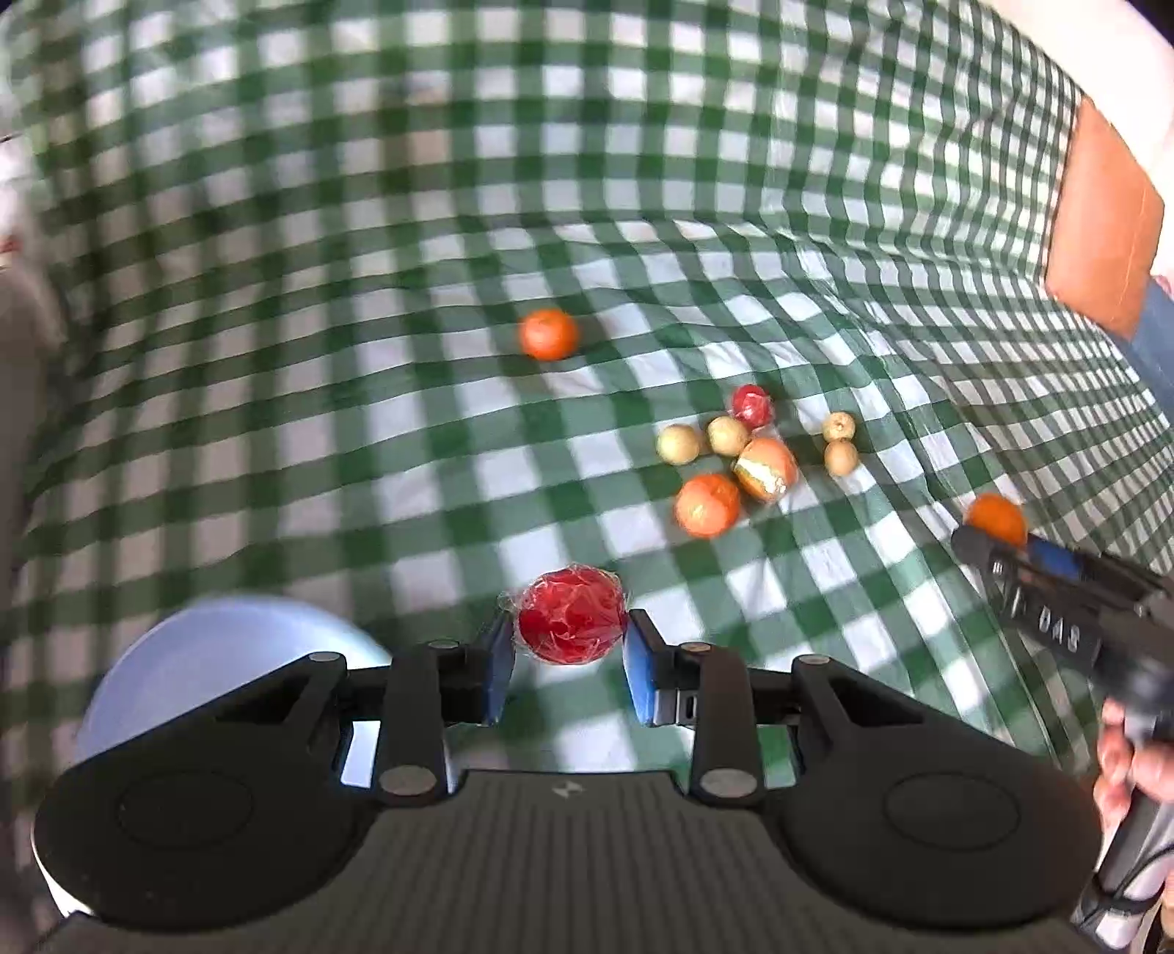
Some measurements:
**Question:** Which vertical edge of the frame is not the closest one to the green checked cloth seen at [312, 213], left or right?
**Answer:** right

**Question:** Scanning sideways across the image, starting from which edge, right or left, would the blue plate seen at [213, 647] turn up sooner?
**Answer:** left

